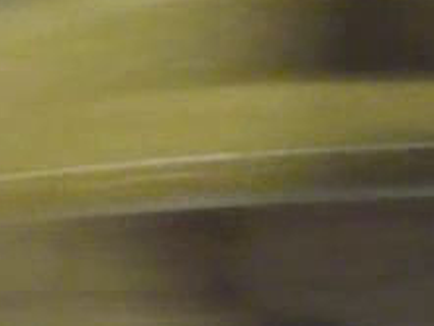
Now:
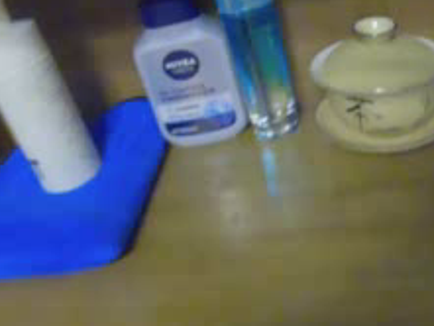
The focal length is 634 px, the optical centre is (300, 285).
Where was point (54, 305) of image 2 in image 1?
out of view
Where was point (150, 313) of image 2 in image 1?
out of view
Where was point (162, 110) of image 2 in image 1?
out of view
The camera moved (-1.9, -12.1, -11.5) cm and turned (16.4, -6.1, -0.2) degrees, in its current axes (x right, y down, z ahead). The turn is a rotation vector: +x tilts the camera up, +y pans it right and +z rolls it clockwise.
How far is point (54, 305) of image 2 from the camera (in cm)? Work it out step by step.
Same point in image 1: out of view, so can't triangulate
Depth ≈ 33.2 cm
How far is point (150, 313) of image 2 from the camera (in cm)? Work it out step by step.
Same point in image 1: out of view, so can't triangulate
Depth ≈ 31.6 cm
